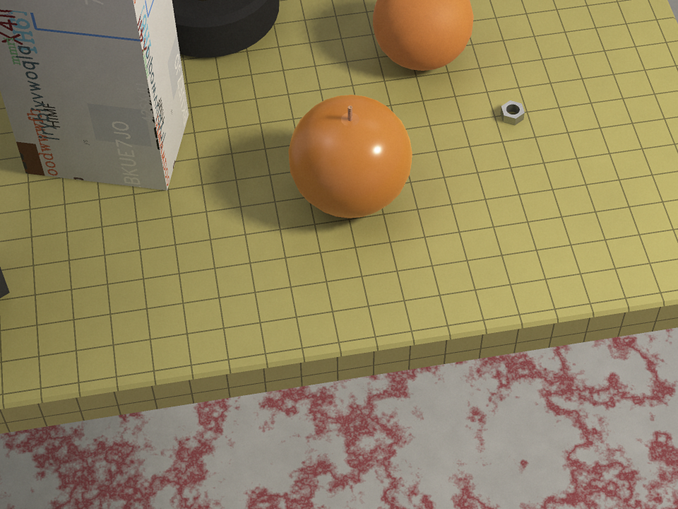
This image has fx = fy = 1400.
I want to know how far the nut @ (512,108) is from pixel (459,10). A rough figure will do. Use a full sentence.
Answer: The straight-line distance between the nut @ (512,108) and pixel (459,10) is 7 cm.
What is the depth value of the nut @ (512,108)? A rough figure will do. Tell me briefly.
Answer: The nut @ (512,108) is at a depth of 86 cm.
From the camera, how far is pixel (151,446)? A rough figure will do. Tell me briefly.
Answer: Measured from the camera, pixel (151,446) is 168 cm away.
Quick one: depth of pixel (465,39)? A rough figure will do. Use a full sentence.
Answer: The distance from the camera to pixel (465,39) comes out to 85 cm.
